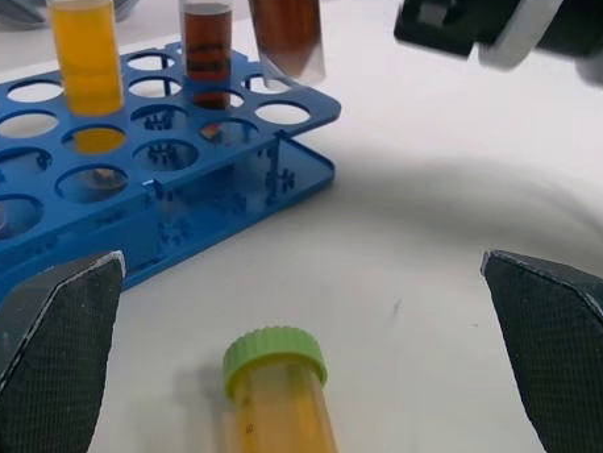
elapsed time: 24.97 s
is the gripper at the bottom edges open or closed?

it's open

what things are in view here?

there's a blue rack, some tubes of yellow-orange and reddish-brown liquid, a green cap, dark gripper fingers and part of another black and grey device, all over a white surface.

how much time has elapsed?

24.97 s

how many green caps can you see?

there's one green cap.

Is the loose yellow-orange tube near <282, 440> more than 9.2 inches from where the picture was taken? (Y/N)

N

